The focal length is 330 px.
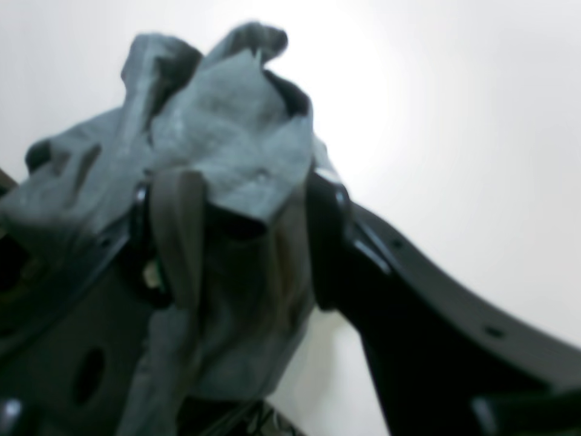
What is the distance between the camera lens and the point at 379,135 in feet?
0.721

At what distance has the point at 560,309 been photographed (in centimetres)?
17.7

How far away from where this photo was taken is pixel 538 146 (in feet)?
0.675

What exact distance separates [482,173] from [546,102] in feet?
0.198

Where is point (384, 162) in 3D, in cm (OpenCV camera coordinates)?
(5.7, -3.4, 21.3)

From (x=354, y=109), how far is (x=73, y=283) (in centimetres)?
20.5

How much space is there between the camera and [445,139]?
0.703 feet

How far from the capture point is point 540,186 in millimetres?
198

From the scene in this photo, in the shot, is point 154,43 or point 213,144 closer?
point 213,144

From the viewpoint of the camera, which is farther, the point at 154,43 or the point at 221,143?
the point at 154,43

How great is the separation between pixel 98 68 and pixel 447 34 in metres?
0.277

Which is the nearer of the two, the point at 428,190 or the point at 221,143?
the point at 221,143

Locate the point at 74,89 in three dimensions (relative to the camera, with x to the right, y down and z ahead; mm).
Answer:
(-189, -113, 269)

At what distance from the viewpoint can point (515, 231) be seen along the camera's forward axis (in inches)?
7.54

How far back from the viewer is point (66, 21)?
0.299 meters

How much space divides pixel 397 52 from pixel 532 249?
5.90 inches

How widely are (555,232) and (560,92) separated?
0.293 ft

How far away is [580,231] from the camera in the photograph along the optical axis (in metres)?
0.188

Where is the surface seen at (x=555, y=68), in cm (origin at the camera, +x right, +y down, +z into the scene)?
(16.1, -9.2, 22.0)

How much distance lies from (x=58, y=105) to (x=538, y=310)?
1.194 ft

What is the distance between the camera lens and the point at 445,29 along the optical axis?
0.240m

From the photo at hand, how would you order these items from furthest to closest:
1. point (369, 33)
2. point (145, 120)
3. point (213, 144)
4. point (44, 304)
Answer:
point (369, 33) → point (145, 120) → point (213, 144) → point (44, 304)

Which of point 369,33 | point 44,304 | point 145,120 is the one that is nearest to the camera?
point 44,304
